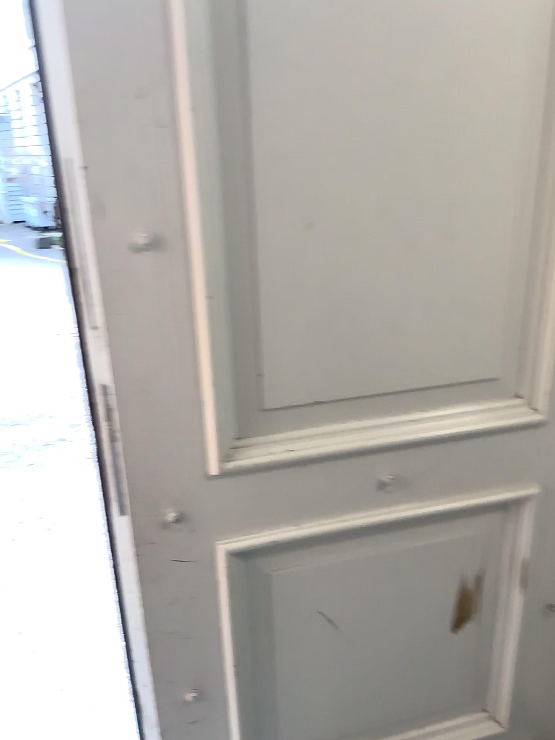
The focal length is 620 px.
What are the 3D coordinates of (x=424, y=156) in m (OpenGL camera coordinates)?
(0.21, 0.29, -0.85)

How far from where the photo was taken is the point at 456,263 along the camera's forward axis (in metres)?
0.92

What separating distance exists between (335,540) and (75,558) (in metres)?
1.95

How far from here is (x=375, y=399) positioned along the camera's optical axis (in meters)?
0.97

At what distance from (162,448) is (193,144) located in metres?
0.42

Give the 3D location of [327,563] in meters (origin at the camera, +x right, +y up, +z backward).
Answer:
(0.09, -0.34, -1.04)

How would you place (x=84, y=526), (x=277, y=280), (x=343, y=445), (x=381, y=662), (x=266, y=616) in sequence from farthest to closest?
(x=84, y=526), (x=381, y=662), (x=266, y=616), (x=343, y=445), (x=277, y=280)

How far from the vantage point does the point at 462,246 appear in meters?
0.91

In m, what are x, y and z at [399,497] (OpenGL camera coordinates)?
(0.20, -0.22, -1.02)

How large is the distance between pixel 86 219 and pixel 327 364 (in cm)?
39

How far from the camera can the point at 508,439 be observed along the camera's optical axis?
3.41ft

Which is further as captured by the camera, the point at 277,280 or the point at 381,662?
the point at 381,662

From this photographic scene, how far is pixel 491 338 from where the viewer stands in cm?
98

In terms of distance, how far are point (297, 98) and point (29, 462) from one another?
3200mm

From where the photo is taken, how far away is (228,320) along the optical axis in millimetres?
864

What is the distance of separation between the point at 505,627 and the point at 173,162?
104cm

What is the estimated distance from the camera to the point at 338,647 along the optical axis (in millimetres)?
1107

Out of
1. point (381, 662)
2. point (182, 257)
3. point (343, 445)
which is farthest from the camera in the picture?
point (381, 662)

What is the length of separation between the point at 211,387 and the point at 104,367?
148 mm

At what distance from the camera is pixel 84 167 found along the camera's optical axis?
2.47 ft

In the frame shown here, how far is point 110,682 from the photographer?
1947mm

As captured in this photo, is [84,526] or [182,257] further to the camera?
[84,526]

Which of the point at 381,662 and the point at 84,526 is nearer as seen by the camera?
the point at 381,662
